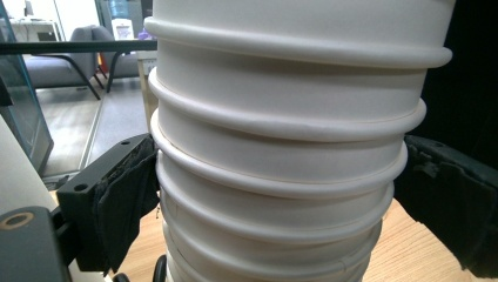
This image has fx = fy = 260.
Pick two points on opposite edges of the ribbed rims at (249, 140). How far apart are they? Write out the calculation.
True size ≈ 6.0 cm
Edge pixels: (155, 140), (403, 140)
Apparent size = 403 - 155 = 248 px
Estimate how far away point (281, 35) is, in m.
0.043
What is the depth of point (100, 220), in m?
0.063
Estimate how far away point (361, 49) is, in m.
0.042
